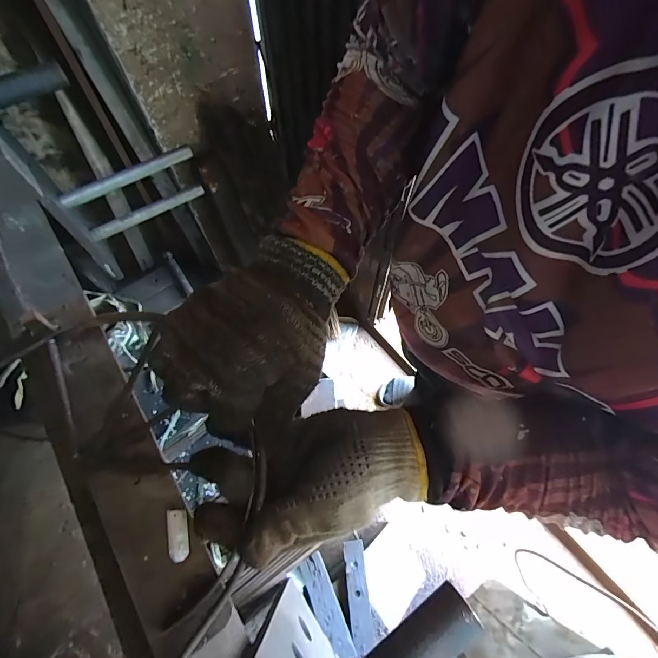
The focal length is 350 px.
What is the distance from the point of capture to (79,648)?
3.143 ft

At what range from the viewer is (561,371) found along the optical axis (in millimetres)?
229

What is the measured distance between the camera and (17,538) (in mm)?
1078

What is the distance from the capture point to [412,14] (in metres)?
0.21

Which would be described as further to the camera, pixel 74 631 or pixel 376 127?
pixel 74 631

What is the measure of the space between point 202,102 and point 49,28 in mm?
275

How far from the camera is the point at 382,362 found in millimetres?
1265

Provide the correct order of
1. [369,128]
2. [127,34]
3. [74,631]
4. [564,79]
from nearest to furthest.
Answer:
[564,79]
[369,128]
[127,34]
[74,631]

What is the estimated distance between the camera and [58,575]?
1.06m

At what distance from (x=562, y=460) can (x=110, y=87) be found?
0.97 metres

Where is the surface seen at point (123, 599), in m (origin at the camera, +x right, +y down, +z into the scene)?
(-0.136, 0.179, 0.234)

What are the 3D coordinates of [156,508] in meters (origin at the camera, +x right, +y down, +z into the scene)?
(-0.117, 0.121, 0.240)

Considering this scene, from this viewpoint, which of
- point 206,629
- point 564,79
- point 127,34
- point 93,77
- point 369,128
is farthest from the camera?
point 93,77

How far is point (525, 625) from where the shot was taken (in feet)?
2.42

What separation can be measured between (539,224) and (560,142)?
4.3cm

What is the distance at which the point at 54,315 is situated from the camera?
29.7 centimetres

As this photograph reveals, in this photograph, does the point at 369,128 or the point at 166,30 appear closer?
the point at 369,128

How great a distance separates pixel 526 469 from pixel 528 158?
0.694 ft

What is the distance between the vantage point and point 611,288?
0.17 m

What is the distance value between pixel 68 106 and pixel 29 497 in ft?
3.74

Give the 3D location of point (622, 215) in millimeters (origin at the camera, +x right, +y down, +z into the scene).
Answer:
(138, -53, 166)

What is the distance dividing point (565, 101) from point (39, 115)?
1.05 meters

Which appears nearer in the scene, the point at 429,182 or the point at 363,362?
the point at 429,182
